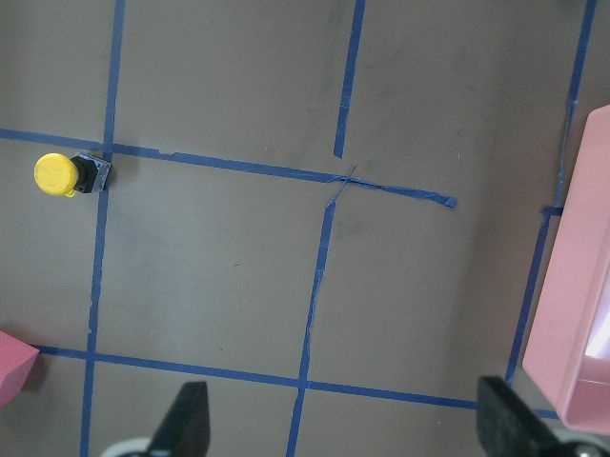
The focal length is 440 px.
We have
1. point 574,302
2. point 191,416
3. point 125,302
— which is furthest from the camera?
point 125,302

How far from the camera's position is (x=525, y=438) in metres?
0.113

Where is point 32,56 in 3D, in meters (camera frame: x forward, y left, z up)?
(0.452, 0.281, 0.179)

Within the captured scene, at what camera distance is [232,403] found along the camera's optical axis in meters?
0.510

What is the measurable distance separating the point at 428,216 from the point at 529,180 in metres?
0.114

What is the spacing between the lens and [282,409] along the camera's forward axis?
20.13 inches

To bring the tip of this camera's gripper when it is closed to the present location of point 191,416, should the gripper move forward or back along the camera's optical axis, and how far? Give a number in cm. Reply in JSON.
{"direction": "back", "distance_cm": 3.5}

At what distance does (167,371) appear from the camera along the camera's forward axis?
504 mm

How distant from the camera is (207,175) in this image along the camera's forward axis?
1.546 ft

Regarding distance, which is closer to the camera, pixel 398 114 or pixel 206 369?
pixel 398 114

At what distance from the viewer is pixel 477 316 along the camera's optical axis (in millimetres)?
495

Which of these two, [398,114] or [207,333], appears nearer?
[398,114]

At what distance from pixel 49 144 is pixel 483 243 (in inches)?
18.79

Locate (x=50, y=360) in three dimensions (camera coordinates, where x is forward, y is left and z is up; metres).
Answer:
(0.502, 0.290, -0.149)

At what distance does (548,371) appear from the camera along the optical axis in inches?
17.53

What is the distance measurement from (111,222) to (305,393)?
0.950 ft

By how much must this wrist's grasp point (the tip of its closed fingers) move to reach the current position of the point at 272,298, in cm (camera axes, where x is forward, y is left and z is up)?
(33.1, 5.0, -1.8)

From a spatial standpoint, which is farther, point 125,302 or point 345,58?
point 125,302

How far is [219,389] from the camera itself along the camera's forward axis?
1.663 feet

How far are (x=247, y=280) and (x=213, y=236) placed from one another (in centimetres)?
6.0

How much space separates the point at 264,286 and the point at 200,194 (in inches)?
4.77

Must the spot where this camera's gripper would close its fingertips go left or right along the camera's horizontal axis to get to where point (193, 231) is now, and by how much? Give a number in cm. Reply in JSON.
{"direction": "left", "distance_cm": 13.5}

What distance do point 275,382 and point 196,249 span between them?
176mm

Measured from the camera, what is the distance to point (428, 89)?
459 millimetres

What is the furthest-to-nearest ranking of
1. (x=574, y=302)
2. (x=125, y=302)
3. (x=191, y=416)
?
(x=125, y=302) → (x=574, y=302) → (x=191, y=416)

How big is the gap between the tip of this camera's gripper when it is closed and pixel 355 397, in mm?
377

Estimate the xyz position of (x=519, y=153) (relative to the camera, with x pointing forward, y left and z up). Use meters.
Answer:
(0.469, -0.227, 0.081)
